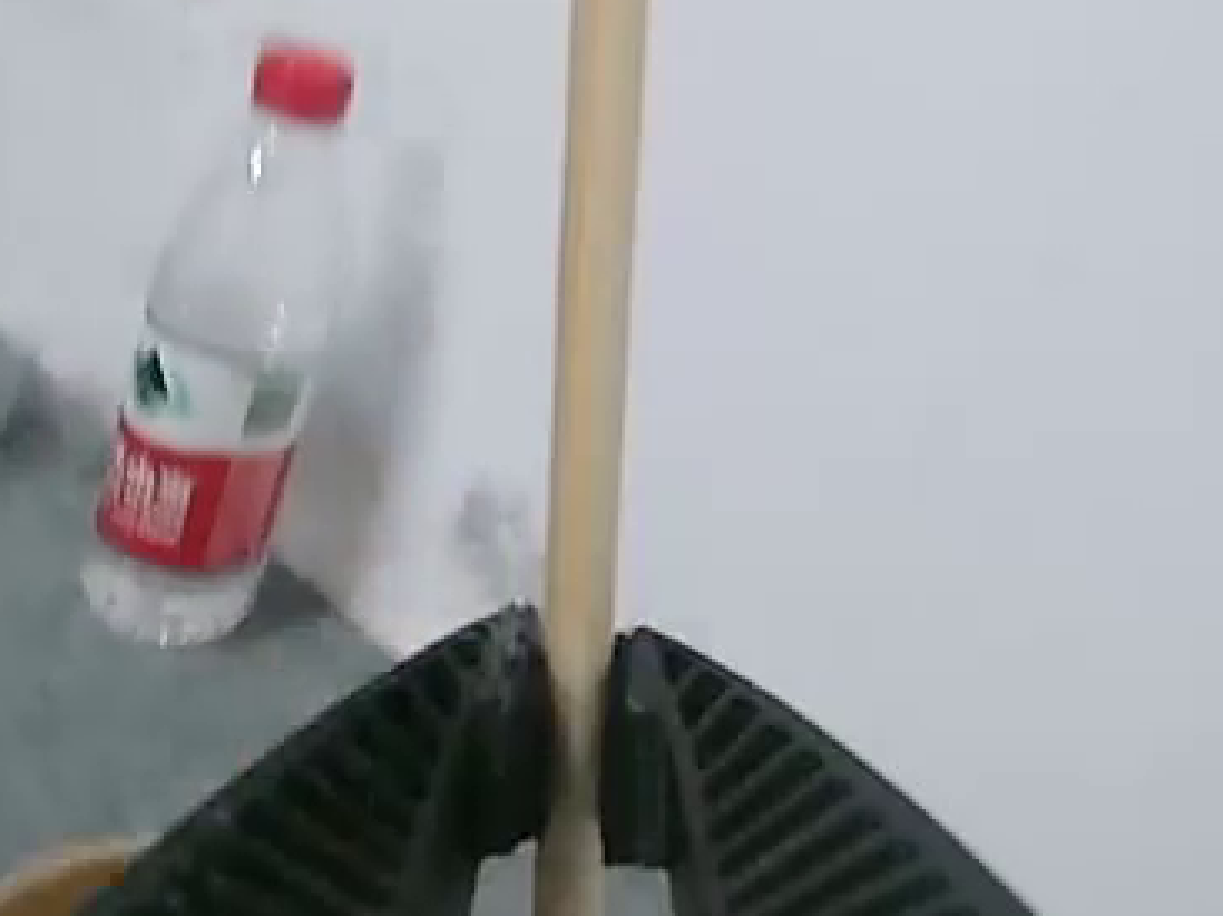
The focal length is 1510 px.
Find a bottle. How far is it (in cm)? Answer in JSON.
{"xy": [252, 259], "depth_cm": 50.3}
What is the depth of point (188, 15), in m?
0.589
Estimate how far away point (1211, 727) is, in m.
0.430
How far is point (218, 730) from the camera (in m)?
0.518
